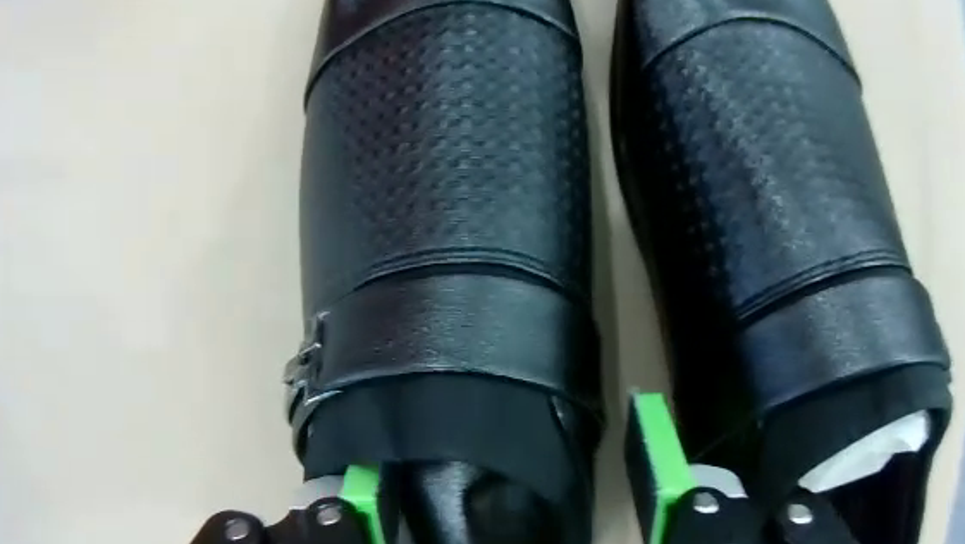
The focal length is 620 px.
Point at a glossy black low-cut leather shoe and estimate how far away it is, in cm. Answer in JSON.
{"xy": [446, 202], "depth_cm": 13.7}
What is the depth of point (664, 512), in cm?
10.3
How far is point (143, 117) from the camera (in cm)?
20.2
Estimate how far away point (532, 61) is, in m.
0.152
